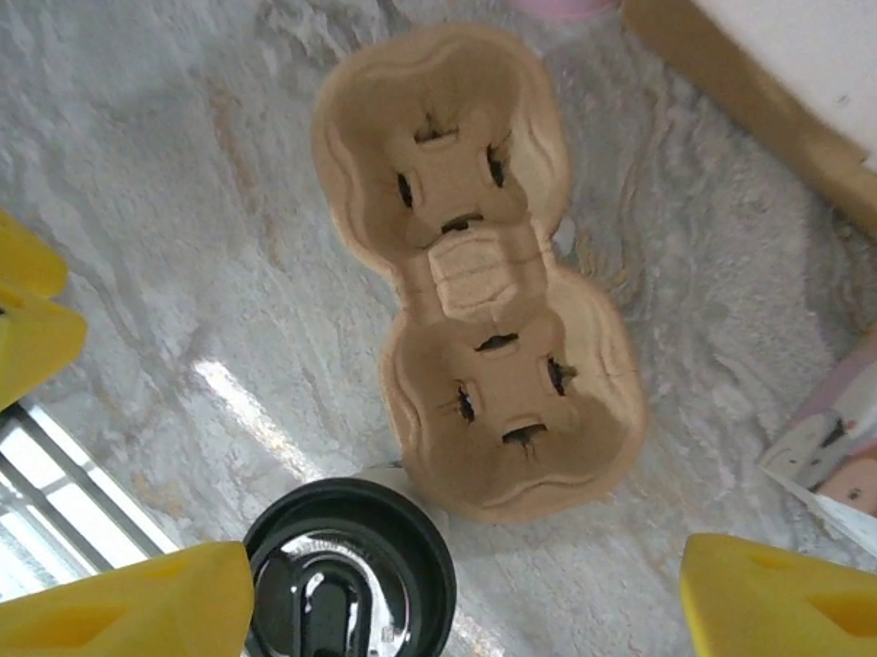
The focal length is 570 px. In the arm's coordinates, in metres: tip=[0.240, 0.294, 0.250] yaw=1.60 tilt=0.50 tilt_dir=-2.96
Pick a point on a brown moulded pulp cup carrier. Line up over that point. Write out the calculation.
Brown moulded pulp cup carrier: pixel (511, 378)
Going straight down, the gripper lands at: (497, 440)
Gap right in the picture ≈ 0.008 m
Gap up in the picture ≈ 0.031 m
Picture right, in the arm's axes = (cos(yaw), sin(yaw)) = (cos(1.60), sin(1.60)) = (-0.029, 1.000)
Picture up, in the arm's axes = (-sin(yaw), cos(yaw)) = (-1.000, -0.029)
Move = gap right × picture right + gap up × picture up = 0.008 × (-0.029, 1.000) + 0.031 × (-1.000, -0.029) = (-0.031, 0.007) m
Goal = tip + move = (0.240, 0.294) + (-0.031, 0.007) = (0.209, 0.301) m
Distance to move = √((-0.031)² + 0.007²) = 0.032 m
Lined up already (within 0.02 m)? 0.032 ≥ 0.02, so no
